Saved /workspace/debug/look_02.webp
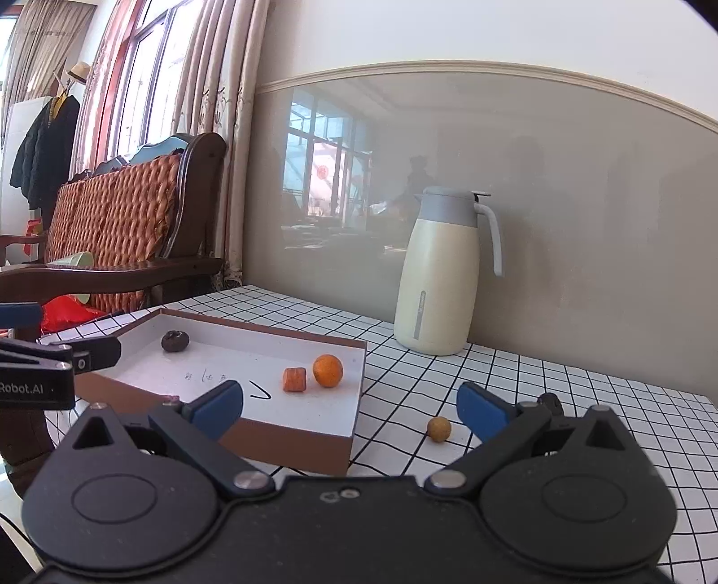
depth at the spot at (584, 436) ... 6 centimeters
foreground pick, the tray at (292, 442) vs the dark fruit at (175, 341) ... the tray
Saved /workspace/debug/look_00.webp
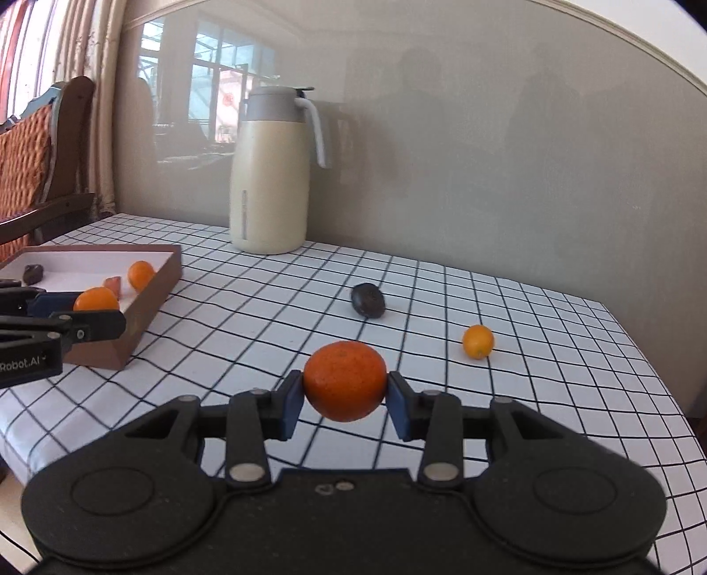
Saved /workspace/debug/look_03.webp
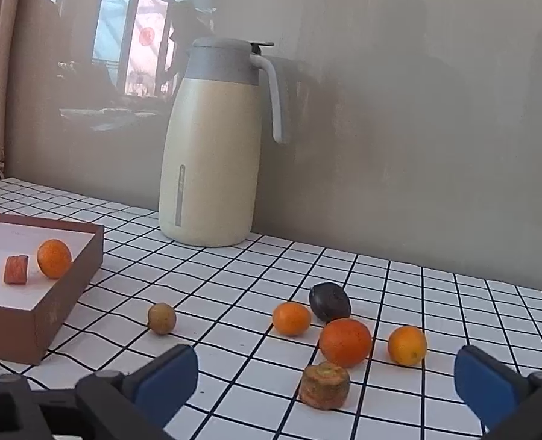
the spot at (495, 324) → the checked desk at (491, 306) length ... 5 centimeters
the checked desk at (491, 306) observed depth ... 50 centimeters
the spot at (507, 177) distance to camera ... 57 centimeters
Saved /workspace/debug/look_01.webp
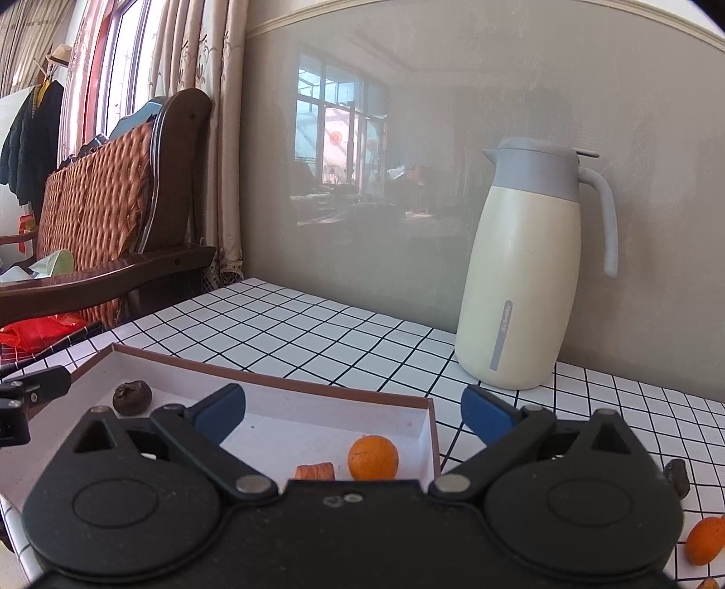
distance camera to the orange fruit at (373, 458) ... 22 centimeters
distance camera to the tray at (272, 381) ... 28 centimeters
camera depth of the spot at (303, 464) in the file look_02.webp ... 27 centimeters
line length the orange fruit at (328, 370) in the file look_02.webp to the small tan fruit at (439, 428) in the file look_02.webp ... 15 centimeters
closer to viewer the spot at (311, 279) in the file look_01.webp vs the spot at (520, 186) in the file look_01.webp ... the spot at (520, 186) in the file look_01.webp
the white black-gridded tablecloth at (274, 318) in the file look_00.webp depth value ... 36 centimeters
